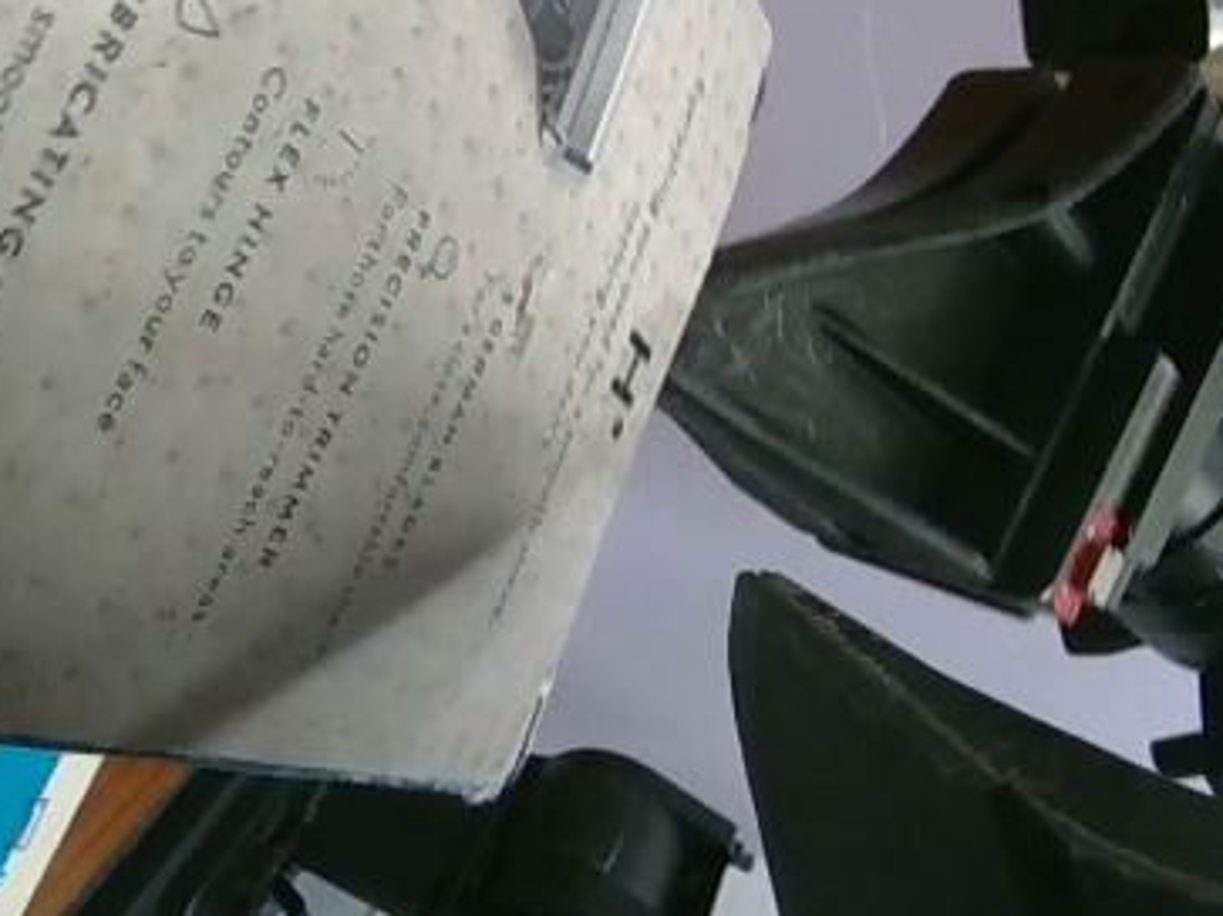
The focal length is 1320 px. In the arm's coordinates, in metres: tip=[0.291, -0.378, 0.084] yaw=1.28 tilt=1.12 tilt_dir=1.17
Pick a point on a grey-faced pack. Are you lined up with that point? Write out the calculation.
Grey-faced pack: pixel (5, 129)
Spot straight below the gripper: (356, 591)
Gap right in the picture ≈ -0.017 m
Gap up in the picture ≈ 0.080 m
Picture right, in the arm's axes = (cos(yaw), sin(yaw)) = (cos(1.28), sin(1.28)) = (0.287, 0.958)
Picture up, in the arm's axes = (-sin(yaw), cos(yaw)) = (-0.958, 0.287)
Move = gap right × picture right + gap up × picture up = -0.017 × (0.287, 0.958) + 0.080 × (-0.958, 0.287) = (-0.082, 0.007) m
Target = tip + move = (0.291, -0.378) + (-0.082, 0.007) = (0.209, -0.371) m
Distance to move = √((-0.082)² + 0.007²) = 0.082 m
Lined up (within 0.02 m)? 0.082 ≥ 0.02, so no
